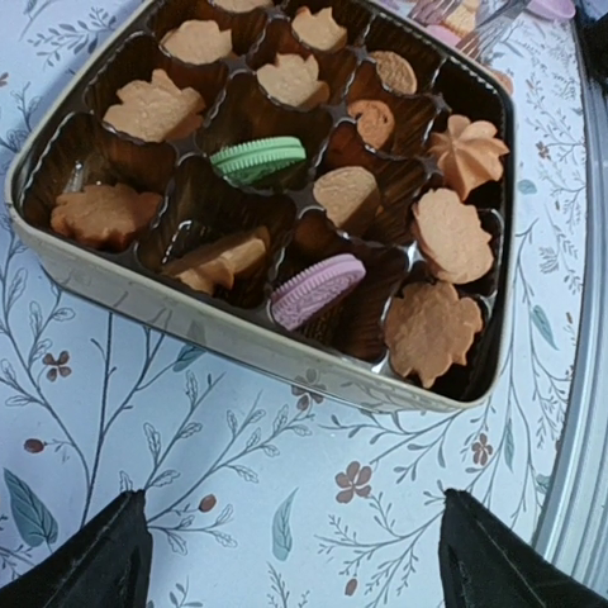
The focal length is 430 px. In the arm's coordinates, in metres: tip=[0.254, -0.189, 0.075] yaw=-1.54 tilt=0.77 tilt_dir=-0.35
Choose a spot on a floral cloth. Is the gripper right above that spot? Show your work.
Floral cloth: pixel (39, 404)
Where the gripper would land: (233, 472)
Gap right in the image ≈ -0.077 m
Gap up in the image ≈ 0.023 m
Image right, in the arm's axes = (cos(yaw), sin(yaw)) = (cos(-1.54), sin(-1.54)) = (0.031, -1.000)
Image up, in the arm's axes = (-sin(yaw), cos(yaw)) = (1.000, 0.031)
Move = gap right × image right + gap up × image up = -0.077 × (0.031, -1.000) + 0.023 × (1.000, 0.031) = (0.021, 0.078) m
Goal = tip + move = (0.254, -0.189) + (0.021, 0.078) = (0.275, -0.111) m
Distance to move = √(0.021² + 0.078²) = 0.081 m
Lined up (within 0.02 m)? 0.081 ≥ 0.02, so no
